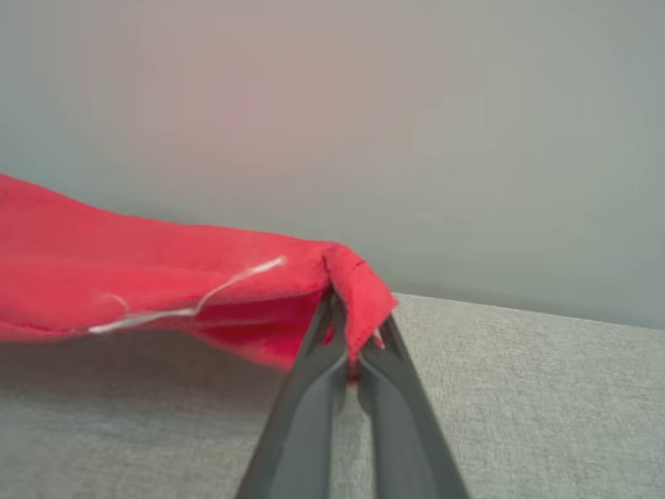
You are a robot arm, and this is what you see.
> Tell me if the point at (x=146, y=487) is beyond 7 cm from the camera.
Yes
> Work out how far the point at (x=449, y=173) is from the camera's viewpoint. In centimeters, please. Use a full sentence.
The camera is separated from the point at (x=449, y=173) by 32.9 cm.
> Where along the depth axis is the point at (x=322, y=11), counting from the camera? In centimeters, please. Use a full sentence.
The distance from the camera to the point at (x=322, y=11) is 27.2 cm.
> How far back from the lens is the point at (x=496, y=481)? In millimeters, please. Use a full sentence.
The camera is separated from the point at (x=496, y=481) by 158 mm.
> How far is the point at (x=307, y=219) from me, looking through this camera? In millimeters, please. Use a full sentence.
The point at (x=307, y=219) has a depth from the camera of 383 mm.
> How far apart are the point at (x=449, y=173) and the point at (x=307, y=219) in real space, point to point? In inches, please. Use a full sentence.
Taking depth into account, the point at (x=449, y=173) and the point at (x=307, y=219) are 5.3 in apart.
